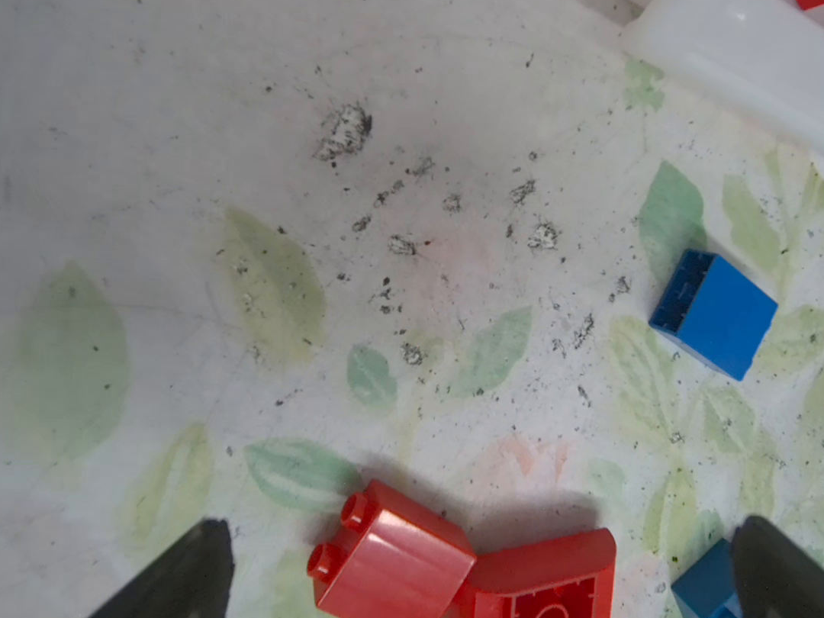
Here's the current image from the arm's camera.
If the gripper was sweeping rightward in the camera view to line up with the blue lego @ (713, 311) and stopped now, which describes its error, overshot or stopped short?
Stopped short
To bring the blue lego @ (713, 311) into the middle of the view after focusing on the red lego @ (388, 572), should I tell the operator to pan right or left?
Right
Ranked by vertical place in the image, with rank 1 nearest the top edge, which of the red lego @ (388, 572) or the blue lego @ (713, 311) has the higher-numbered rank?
The red lego
